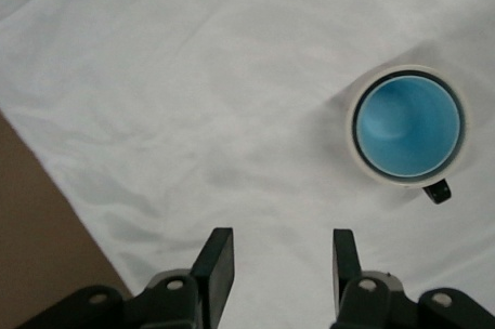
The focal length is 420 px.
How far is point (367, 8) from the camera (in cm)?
37.5
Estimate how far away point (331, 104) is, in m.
0.392
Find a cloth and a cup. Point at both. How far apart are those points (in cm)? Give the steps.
Cloth: at (172, 64), depth ≈ 38.7 cm
Cup: at (406, 123), depth ≈ 38.6 cm
Difference in the image plane ≈ 22.2 cm
Depth difference = 38.7 − 38.6 = 0.1 cm
Distance = √(difference in the image plane² + depth difference²) = √(22.2² + 0.1²) = 22.2 cm
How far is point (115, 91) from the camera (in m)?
0.393
